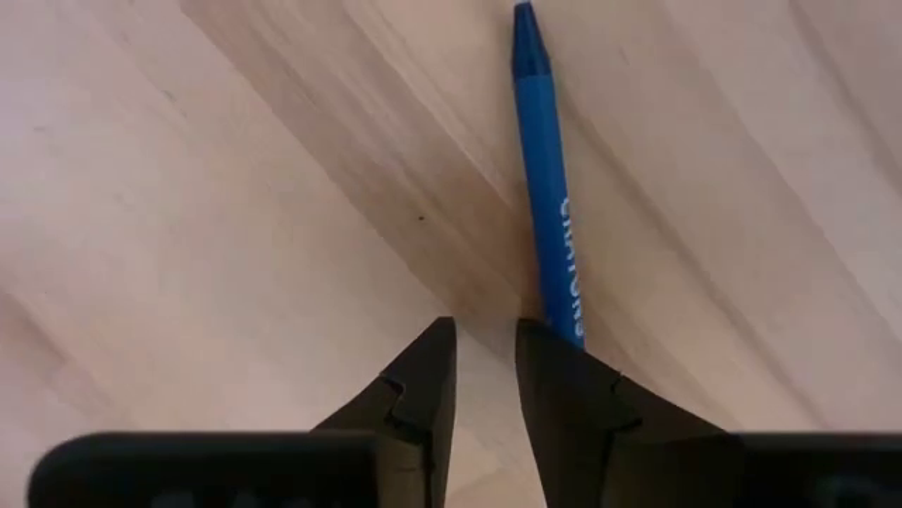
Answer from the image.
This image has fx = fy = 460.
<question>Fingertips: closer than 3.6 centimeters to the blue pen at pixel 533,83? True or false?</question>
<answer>false</answer>
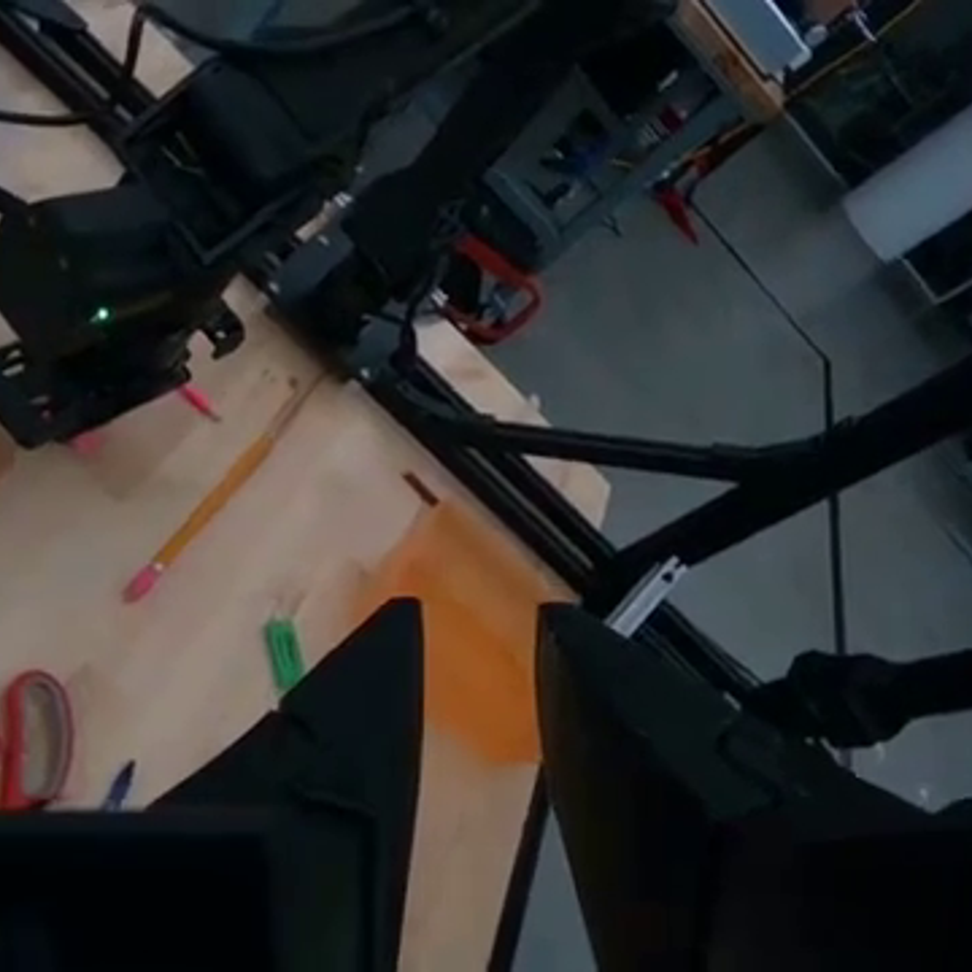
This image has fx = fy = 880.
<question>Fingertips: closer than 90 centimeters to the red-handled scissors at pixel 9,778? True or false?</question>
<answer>true</answer>
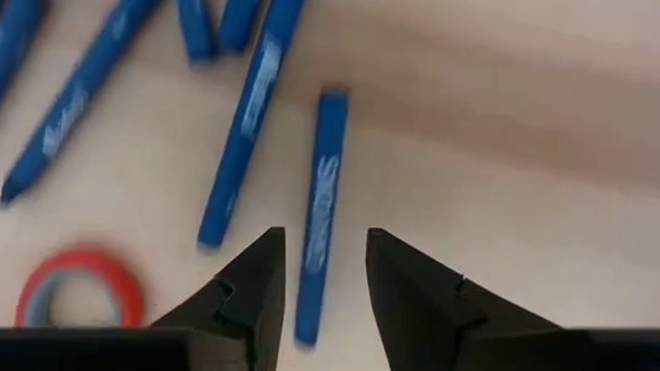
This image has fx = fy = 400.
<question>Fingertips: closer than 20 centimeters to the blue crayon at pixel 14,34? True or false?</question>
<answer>true</answer>
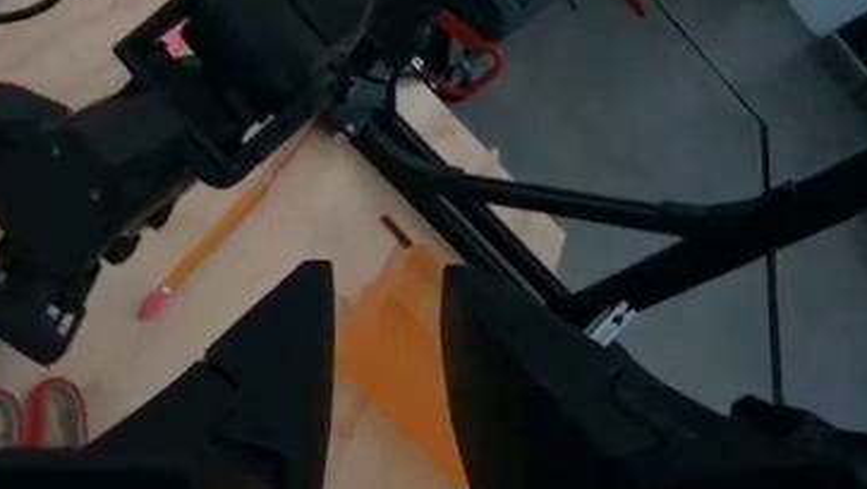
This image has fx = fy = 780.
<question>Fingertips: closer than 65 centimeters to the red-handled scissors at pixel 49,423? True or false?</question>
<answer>true</answer>
